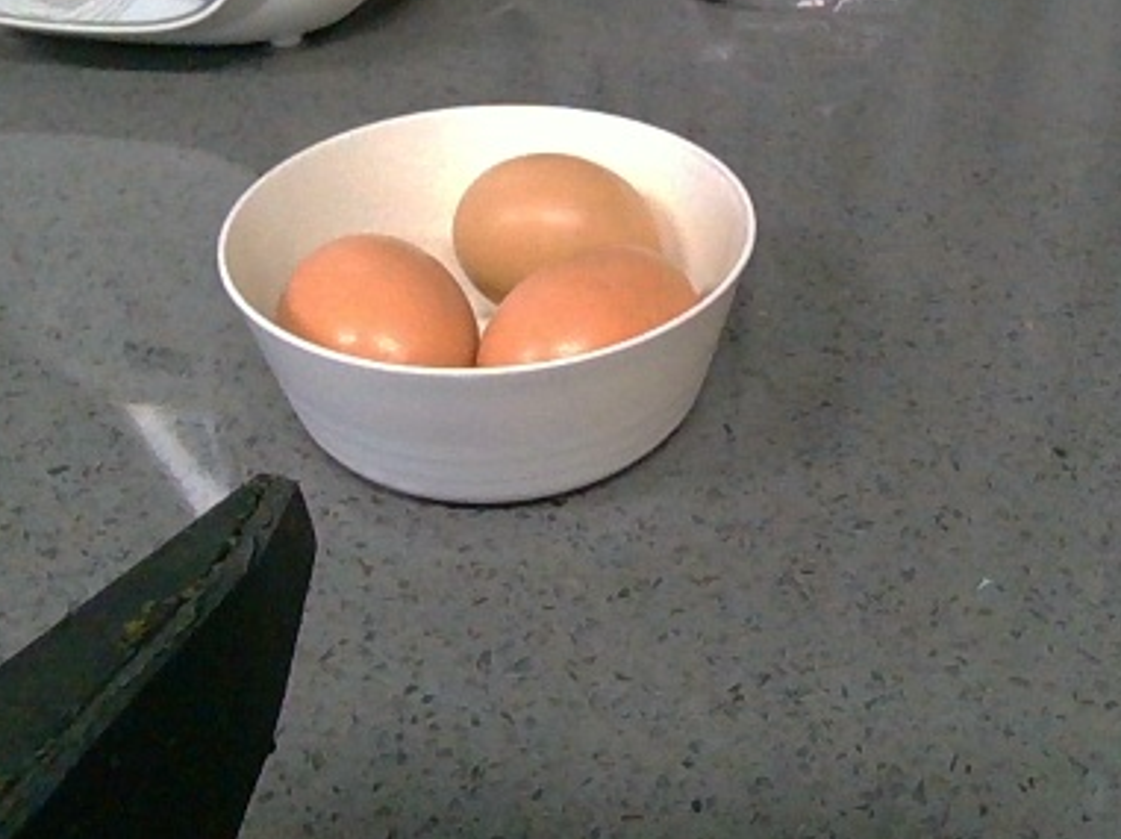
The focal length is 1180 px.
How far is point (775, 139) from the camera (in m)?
0.416
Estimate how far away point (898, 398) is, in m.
0.289
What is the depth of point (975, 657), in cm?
22.1
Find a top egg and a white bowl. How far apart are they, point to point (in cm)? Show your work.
Top egg: pixel (545, 207), depth ≈ 28.2 cm
White bowl: pixel (539, 428), depth ≈ 23.0 cm
Gap across the image ≈ 4.5 cm
Depth gap = 28.2 − 23.0 = 5.2 cm
Total distance = √(gap across the image² + depth gap²) = √(4.5² + 5.2²) = 6.9 cm
